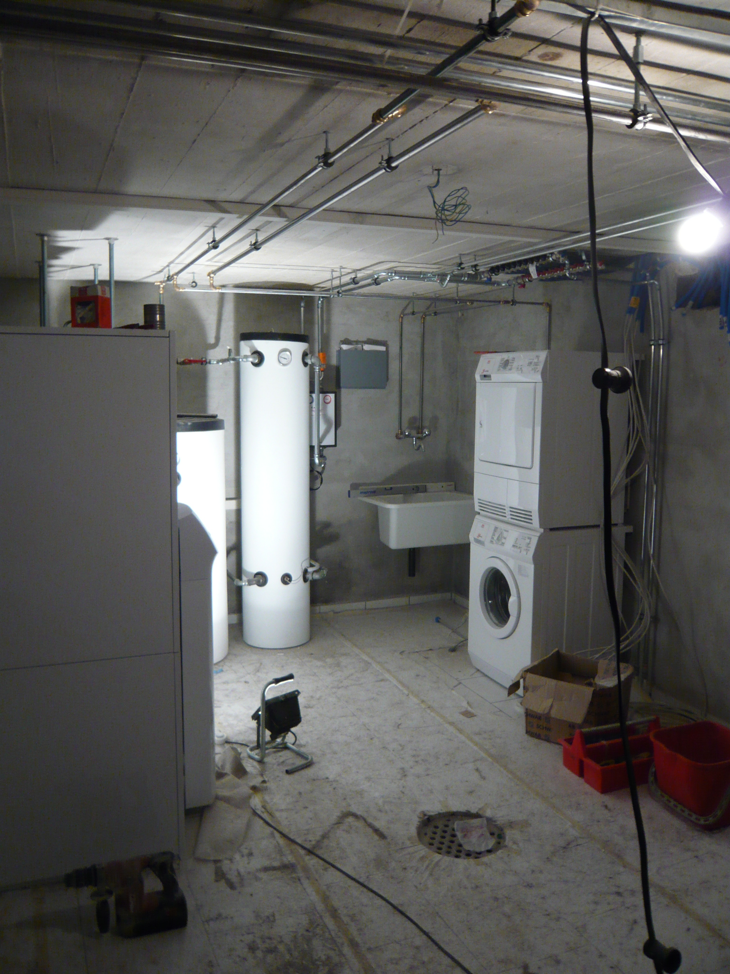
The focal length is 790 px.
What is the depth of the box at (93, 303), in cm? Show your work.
Endpoints: (92, 284), (92, 327)
Actual span ≈ 14.6 cm
Span in the image = 327 - 284 = 43 px
Distance = focal length · actual span / span in the image = 790 · 14.6 / 43 = 268.2 cm
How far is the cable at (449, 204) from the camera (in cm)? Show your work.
Endpoints: (438, 168), (453, 225)
Actual span ≈ 16.5 cm
Span in the image = √((453 - 438)² + (225 - 168)²) = 59 px
Distance = focal length · actual span / span in the image = 790 · 16.5 / 59 = 220.9 cm
